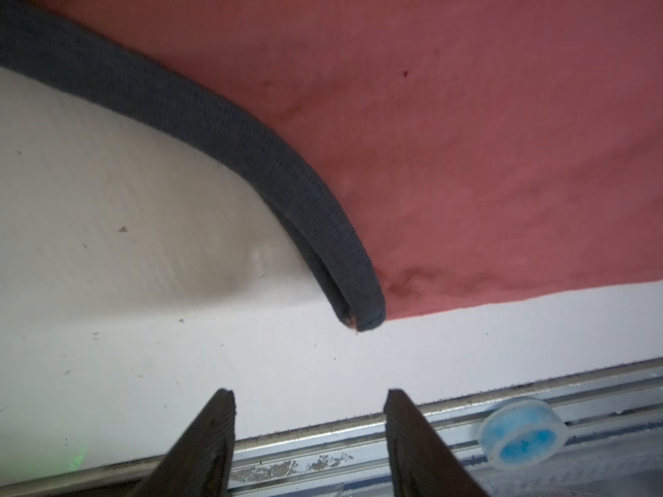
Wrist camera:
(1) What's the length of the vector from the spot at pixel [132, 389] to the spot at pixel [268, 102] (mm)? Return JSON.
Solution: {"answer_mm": 146}
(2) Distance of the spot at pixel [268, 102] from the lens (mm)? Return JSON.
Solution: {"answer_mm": 86}
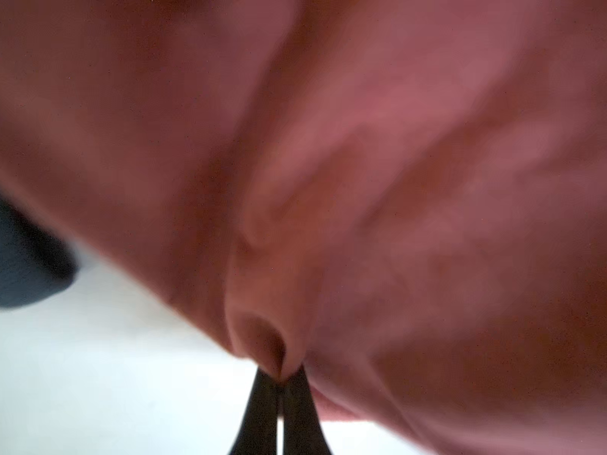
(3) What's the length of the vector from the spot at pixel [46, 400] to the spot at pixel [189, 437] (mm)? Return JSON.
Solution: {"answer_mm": 71}
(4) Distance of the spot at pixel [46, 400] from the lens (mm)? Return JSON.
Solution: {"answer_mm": 113}
